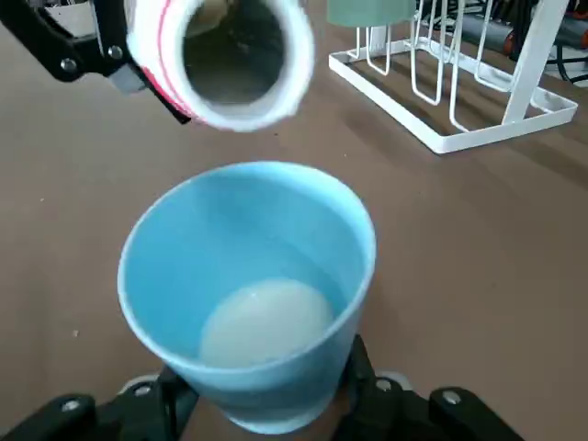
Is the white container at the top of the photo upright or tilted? Tilted, with its opening showing
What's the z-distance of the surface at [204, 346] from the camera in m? 0.144
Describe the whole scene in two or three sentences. A light blue cup sits between black gripper parts near the bottom of the view, above a brown surface. A white container with a pinkish-red line is tilted near the top, beside another black mechanical part. A white wire rack with something green on it stands in the upper right.
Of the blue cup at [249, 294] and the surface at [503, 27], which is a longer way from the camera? surface at [503, 27]
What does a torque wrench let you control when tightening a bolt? It lets you control how much turning force is applied to the bolt.
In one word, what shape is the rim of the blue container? Round
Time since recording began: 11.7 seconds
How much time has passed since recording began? 11.7 seconds have passed since recording began.
